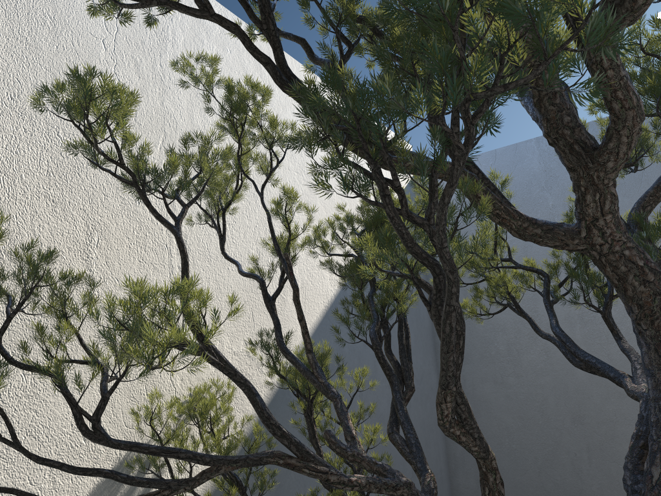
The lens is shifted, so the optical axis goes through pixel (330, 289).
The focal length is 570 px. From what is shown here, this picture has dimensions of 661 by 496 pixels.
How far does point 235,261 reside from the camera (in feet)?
6.73

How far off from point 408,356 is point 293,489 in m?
1.19

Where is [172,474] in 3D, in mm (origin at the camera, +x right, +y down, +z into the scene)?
(-518, 606, 1872)

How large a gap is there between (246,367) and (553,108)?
5.94 feet

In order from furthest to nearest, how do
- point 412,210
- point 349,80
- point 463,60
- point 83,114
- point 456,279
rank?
1. point 412,210
2. point 83,114
3. point 349,80
4. point 456,279
5. point 463,60

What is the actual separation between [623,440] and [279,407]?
98.1 inches

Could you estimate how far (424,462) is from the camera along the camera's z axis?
168cm

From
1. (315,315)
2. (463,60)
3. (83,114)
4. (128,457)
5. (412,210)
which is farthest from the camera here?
(315,315)

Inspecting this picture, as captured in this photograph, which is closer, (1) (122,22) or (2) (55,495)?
(1) (122,22)

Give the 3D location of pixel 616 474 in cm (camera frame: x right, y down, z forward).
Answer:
(194, 125, 386)

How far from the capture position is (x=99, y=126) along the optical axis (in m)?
1.25

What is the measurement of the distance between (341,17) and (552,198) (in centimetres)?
319

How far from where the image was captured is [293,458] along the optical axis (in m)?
1.38

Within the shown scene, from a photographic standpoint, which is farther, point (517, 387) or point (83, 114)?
point (517, 387)

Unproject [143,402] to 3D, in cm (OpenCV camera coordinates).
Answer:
(-71, 42, 216)

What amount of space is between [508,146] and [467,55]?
13.2 ft

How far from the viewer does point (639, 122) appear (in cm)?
117

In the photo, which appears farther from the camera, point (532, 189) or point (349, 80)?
point (532, 189)

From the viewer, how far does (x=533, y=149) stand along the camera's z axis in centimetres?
438

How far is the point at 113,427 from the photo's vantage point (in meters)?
2.03

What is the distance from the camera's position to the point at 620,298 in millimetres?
1400

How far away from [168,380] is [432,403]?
104 inches

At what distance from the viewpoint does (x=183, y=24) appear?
2690 millimetres
